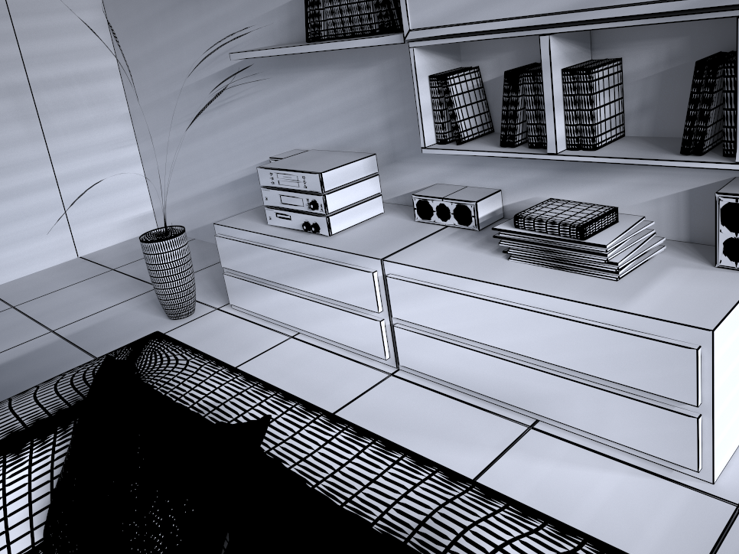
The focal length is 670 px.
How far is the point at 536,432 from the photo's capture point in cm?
215

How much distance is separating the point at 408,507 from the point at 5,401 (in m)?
1.08

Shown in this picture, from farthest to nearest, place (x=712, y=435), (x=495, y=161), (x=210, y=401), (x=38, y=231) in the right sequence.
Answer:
(x=38, y=231), (x=495, y=161), (x=712, y=435), (x=210, y=401)

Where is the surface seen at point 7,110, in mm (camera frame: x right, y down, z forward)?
(-2257, -1034, 4119)

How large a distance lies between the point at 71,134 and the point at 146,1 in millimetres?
1046

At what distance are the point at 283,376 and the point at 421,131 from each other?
109 centimetres

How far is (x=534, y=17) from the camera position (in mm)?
1937

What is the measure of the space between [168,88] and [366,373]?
8.31 ft

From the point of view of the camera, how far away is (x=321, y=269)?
2.70m

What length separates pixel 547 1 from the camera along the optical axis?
1.90 meters

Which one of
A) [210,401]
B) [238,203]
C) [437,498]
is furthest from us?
[238,203]

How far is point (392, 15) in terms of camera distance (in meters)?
2.41

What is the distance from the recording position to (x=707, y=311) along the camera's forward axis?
5.79 feet

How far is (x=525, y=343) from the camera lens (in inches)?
82.1

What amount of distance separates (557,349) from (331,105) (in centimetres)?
171

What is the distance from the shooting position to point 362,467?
4.05 feet

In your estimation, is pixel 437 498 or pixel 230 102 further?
pixel 230 102

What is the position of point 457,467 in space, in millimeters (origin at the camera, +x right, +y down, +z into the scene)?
(257, 557, 2051)

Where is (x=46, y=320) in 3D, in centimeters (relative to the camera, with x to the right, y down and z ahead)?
(-171, 23, 361)

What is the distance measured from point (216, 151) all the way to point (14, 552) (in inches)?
112

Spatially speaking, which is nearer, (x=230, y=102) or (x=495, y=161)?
(x=495, y=161)

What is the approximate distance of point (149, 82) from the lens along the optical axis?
14.2ft

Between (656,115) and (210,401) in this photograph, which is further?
(656,115)
